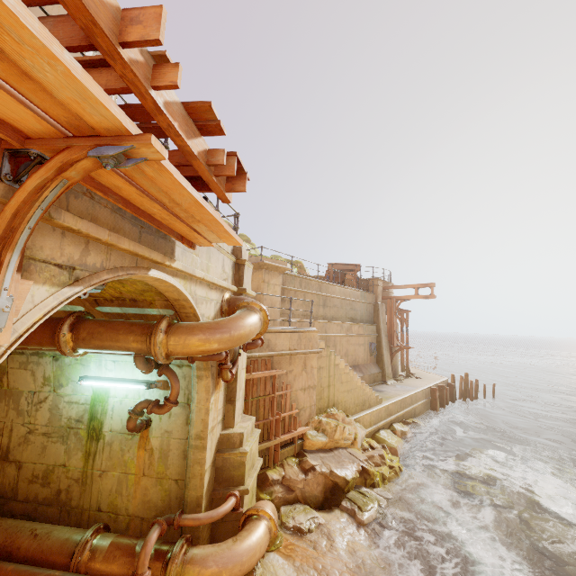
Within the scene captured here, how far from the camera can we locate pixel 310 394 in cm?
954

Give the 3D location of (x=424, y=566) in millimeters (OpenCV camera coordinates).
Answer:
(3138, 6411, 6629)

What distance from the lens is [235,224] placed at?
7.34m

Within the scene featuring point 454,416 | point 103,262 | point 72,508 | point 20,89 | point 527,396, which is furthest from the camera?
point 527,396

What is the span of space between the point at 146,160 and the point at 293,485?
8460 millimetres

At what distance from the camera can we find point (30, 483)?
5418 millimetres

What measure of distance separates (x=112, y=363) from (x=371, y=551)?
7.14 metres

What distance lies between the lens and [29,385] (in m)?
5.66

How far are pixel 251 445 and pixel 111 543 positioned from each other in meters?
2.62

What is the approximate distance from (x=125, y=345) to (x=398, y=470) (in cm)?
1026

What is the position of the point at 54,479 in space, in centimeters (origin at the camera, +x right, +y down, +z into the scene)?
(-436, 357, 538)

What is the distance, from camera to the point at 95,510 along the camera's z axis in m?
5.21

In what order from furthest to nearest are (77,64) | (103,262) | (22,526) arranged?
1. (22,526)
2. (103,262)
3. (77,64)

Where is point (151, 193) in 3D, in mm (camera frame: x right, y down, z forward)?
(-1161, -801, 2453)

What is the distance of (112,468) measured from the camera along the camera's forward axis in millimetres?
5273

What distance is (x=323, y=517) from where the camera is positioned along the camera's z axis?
289 inches

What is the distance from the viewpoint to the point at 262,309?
516cm

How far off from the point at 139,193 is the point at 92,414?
5.04m

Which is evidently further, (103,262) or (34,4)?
(103,262)

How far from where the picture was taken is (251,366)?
748 centimetres

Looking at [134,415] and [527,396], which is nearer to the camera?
[134,415]

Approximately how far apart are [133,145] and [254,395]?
7.11 meters
